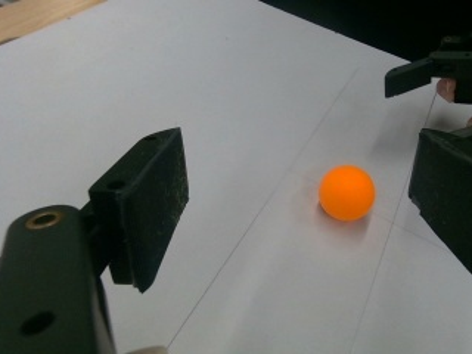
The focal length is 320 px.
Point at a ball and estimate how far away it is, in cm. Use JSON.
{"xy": [347, 193], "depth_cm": 21.7}
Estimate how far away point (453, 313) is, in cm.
21.3
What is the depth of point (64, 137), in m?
0.248
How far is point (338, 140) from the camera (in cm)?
29.9
